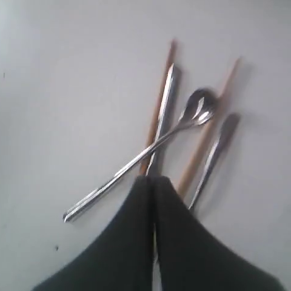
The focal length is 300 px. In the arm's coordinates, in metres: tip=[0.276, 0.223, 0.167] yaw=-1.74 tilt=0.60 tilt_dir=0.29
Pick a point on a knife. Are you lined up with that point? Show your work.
Knife: pixel (164, 103)
Going straight down, the gripper lands at: (194, 198)
Gap right in the image ≈ -0.027 m
Gap up in the image ≈ 0.090 m
Image right, in the arm's axes = (cos(yaw), sin(yaw)) = (cos(-1.74), sin(-1.74)) = (-0.168, -0.986)
Image up, in the arm's axes = (-sin(yaw), cos(yaw)) = (0.986, -0.168)
Move = gap right × image right + gap up × image up = -0.027 × (-0.168, -0.986) + 0.090 × (0.986, -0.168) = (0.093, 0.012) m
New position = tip + move = (0.276, 0.223) + (0.093, 0.012) = (0.369, 0.235) m
Distance to move = √(0.093² + 0.012²) = 0.094 m
Lined up (within 0.02 m)? 0.094 ≥ 0.02, so no
